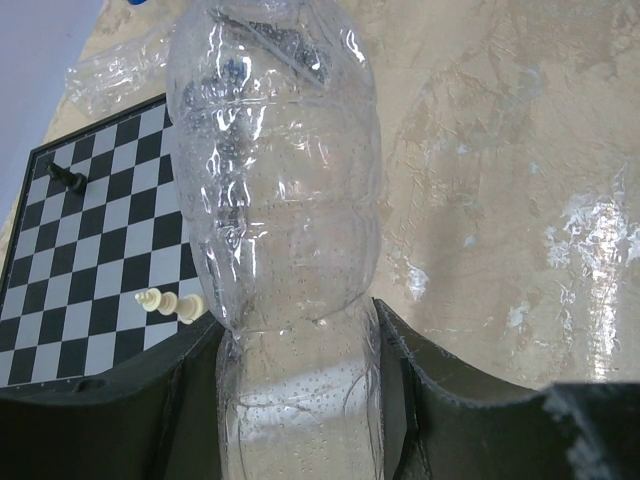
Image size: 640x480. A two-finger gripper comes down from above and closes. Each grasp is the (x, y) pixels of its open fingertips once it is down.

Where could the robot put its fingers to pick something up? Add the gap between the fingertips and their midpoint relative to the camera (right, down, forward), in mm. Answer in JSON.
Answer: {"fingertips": [[64, 197], [82, 166]], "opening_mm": 39, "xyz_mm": [-286, -69, 436]}

